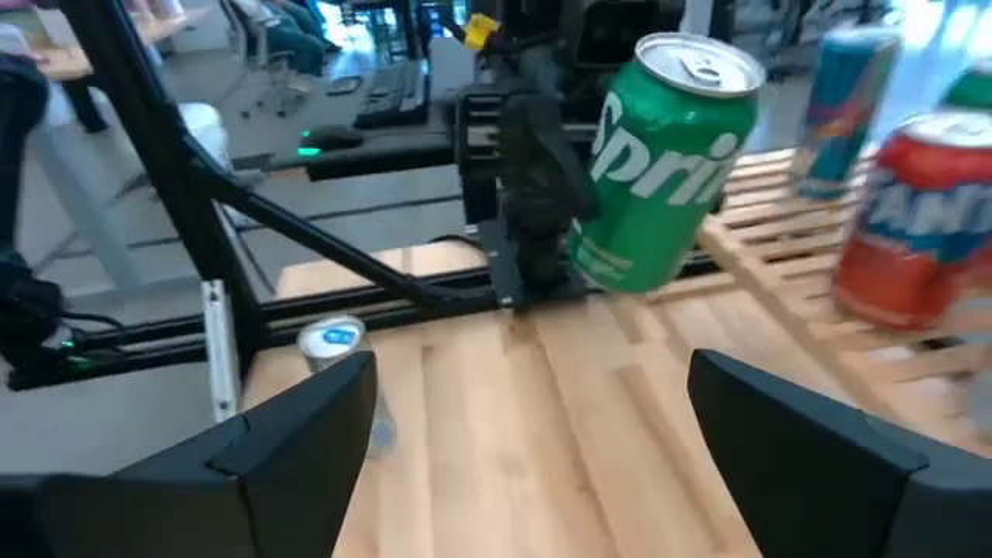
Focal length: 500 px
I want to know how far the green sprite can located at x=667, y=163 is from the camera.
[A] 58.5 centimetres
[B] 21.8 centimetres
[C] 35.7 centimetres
B
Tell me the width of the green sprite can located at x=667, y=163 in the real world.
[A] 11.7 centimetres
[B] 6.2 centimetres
B
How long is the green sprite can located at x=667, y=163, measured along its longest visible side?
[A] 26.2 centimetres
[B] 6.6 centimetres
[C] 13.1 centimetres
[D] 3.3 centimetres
C
